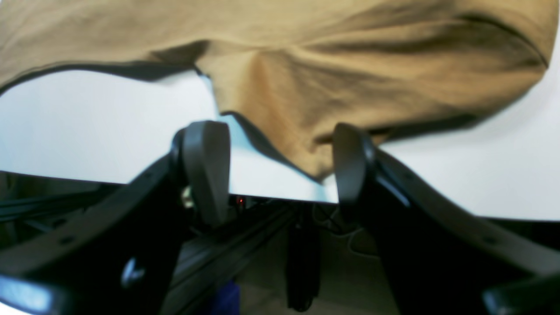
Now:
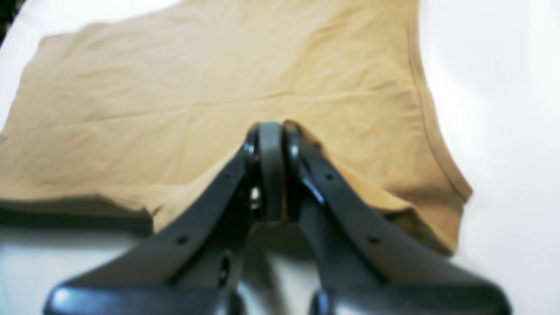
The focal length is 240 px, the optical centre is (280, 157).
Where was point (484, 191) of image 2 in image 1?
out of view
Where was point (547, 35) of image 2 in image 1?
out of view
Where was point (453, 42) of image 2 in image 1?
out of view
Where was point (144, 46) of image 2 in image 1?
out of view
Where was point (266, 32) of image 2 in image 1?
out of view
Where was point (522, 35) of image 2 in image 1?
out of view
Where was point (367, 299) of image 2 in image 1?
on the gripper
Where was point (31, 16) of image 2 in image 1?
out of view
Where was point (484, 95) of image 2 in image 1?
out of view
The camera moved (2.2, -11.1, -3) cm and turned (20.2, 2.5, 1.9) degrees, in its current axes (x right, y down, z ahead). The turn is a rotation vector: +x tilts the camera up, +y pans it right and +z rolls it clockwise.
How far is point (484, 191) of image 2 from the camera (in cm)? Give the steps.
In image 1: out of view, so can't triangulate
Estimated depth ≈ 17.5 cm
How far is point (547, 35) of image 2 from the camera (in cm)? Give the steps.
In image 1: out of view, so can't triangulate
Estimated depth ≈ 20.2 cm
